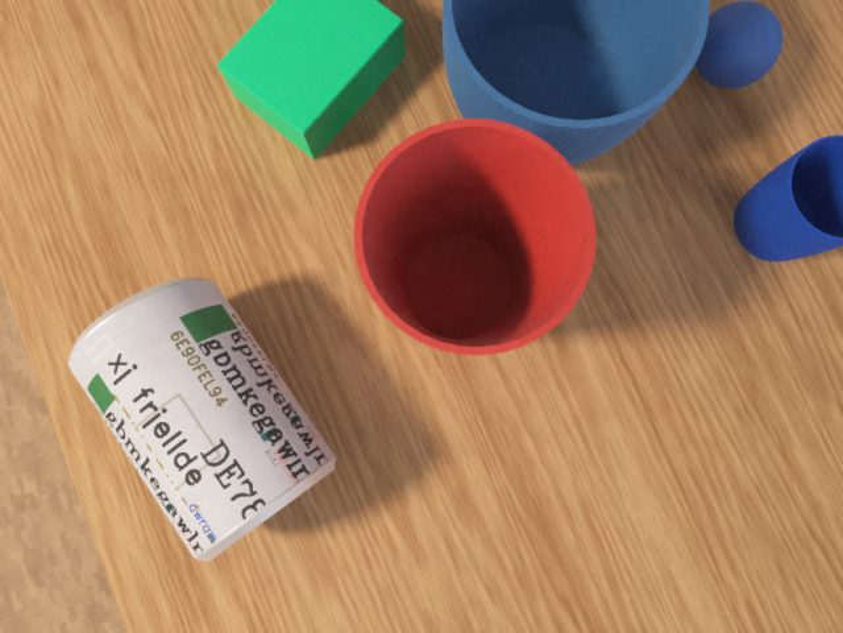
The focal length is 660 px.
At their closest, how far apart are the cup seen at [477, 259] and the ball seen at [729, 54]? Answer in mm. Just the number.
137

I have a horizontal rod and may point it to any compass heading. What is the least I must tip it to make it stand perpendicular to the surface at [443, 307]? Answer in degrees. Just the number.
90

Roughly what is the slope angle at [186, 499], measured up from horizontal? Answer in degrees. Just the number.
28

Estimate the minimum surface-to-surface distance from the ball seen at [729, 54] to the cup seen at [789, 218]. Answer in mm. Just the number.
48

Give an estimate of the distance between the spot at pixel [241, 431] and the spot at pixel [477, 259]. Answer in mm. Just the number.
151

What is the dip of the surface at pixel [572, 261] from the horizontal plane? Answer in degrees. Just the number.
83

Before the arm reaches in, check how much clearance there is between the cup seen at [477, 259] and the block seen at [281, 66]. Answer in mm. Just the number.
69

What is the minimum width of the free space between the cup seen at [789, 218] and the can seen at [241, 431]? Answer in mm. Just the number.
235

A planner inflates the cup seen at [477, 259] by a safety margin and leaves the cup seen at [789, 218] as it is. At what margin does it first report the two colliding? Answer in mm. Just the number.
111

